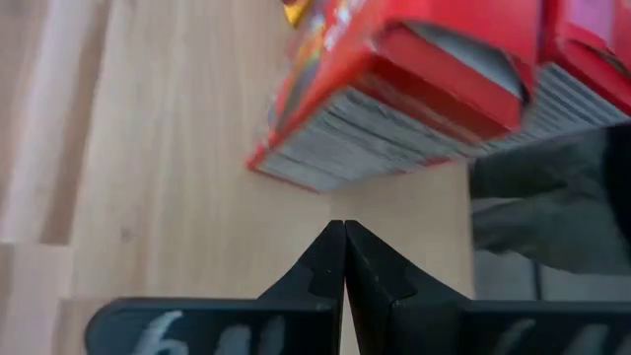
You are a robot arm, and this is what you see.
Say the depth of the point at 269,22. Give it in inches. 7.3
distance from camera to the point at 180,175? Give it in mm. 294
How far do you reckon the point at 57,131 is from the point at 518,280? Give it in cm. 199.0
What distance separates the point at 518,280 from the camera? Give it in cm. 167.7
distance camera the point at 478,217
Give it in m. 0.811
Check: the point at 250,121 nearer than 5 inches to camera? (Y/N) N
